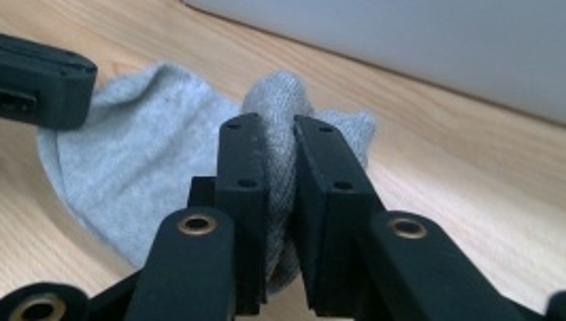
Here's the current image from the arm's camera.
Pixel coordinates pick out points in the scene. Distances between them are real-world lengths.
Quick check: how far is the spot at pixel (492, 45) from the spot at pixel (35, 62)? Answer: About 16 cm.
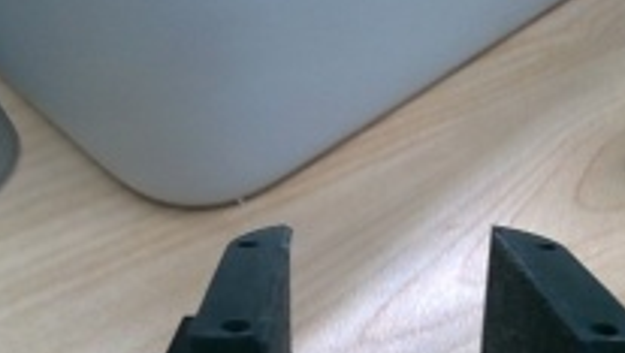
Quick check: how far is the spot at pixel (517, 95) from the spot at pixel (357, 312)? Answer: About 10 cm.
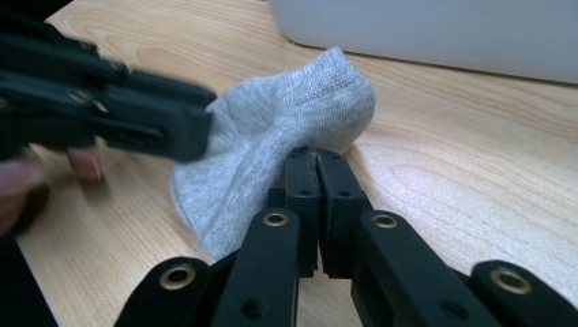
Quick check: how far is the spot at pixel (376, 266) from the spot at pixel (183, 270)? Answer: About 4 cm.
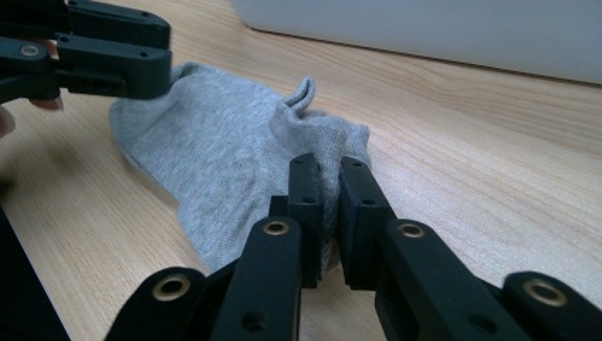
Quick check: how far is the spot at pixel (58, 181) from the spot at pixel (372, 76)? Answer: About 19 cm.
